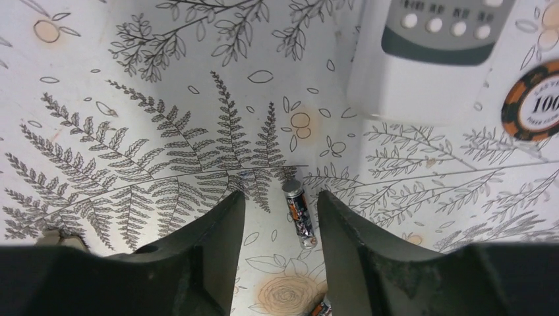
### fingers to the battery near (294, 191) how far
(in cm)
0.8 cm

